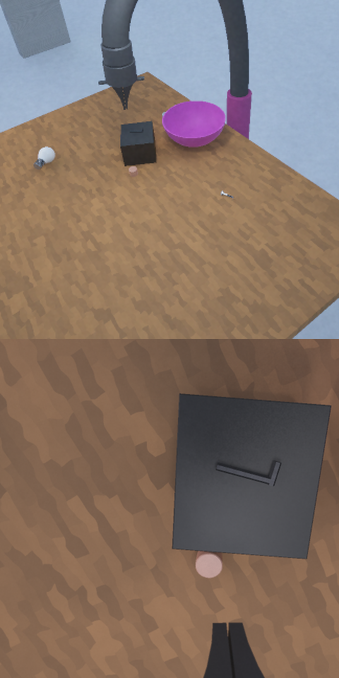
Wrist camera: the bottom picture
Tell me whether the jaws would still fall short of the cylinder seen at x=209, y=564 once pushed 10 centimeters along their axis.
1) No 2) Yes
2)
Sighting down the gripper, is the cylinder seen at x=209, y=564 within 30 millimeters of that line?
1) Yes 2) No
2)
